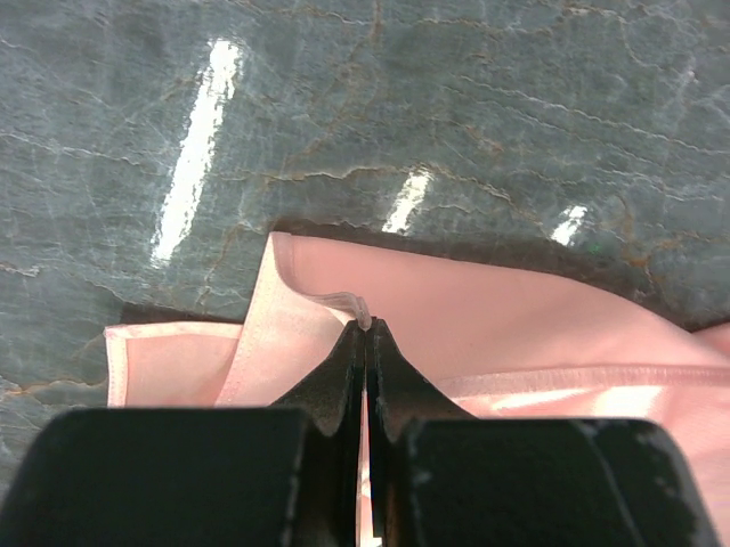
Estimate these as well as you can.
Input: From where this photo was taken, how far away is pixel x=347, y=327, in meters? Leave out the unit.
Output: 0.139
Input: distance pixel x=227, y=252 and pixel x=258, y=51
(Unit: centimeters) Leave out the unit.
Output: 8.0
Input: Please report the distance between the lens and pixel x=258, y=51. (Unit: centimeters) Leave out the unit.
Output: 15.9
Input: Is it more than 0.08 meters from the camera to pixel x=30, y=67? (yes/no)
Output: yes
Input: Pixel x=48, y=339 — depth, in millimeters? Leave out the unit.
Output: 199
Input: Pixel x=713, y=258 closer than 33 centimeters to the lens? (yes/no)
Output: yes
